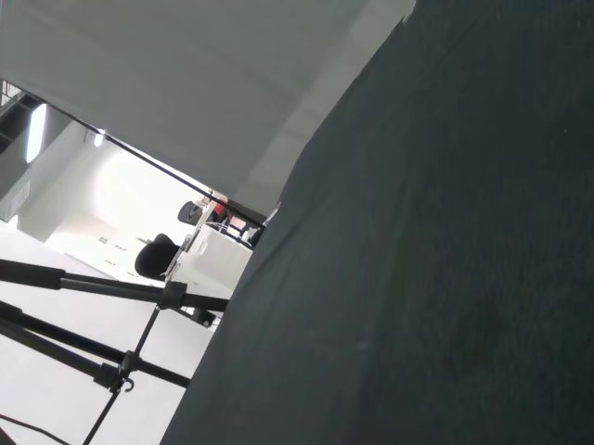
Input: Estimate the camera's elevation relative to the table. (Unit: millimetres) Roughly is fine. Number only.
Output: 104
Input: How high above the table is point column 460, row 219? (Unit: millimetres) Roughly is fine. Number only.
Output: 0
